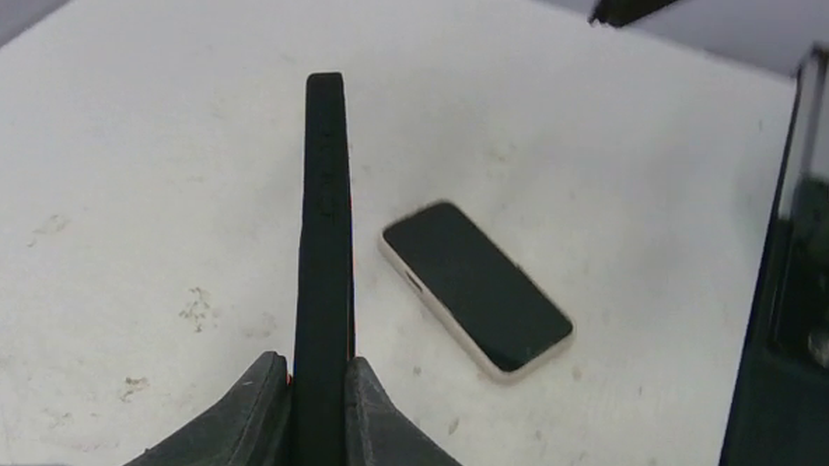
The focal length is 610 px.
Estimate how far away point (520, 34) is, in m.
0.629
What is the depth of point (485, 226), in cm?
48.1
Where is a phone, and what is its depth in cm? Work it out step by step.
Position in the image: (509, 325)
Edges: (404, 218), (542, 361)
Size in the image = √((542 - 404)² + (361 - 218)²) = 199 px
Physical size ≈ 14.8 cm
Distance = focal length × physical size / size in the image = 610 × 14.8 / 199 = 45.4 cm
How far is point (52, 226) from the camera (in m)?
0.469
